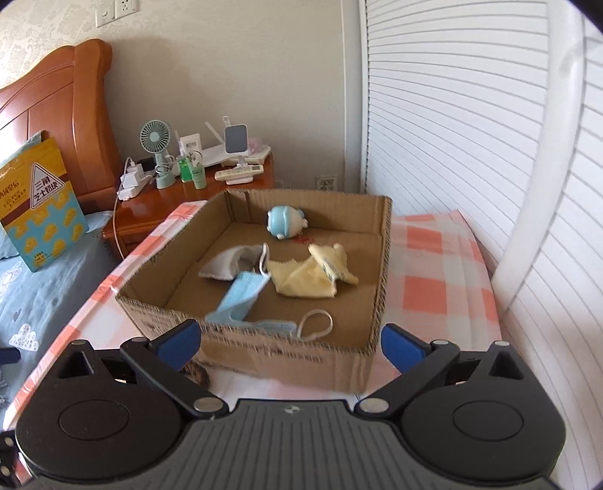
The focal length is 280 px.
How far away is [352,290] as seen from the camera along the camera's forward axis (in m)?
0.303

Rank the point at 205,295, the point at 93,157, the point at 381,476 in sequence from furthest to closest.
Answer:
the point at 93,157 → the point at 205,295 → the point at 381,476

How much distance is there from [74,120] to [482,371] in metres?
1.036

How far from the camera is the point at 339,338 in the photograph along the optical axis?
26.3 cm

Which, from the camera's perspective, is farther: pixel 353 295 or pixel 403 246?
pixel 403 246

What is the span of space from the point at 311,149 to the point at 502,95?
766mm

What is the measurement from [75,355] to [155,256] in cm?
25.4

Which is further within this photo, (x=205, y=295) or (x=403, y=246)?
(x=403, y=246)

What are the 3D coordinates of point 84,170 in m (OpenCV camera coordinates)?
(-0.670, -0.283, 0.692)

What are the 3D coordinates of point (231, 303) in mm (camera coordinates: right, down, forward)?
(-61, 45, 280)

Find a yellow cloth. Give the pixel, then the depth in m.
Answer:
[313,276], 0.313 m

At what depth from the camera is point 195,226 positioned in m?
0.368

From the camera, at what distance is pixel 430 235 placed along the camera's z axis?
0.393 m

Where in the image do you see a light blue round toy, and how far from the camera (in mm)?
[285, 222], 375 mm

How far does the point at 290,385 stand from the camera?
24.5 centimetres

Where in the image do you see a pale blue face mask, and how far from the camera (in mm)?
(241, 297), 279 mm

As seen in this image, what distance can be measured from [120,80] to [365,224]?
960mm

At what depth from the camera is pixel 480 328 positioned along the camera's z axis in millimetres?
260

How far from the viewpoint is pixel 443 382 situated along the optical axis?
7.0 cm

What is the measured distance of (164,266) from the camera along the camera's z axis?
1.036ft
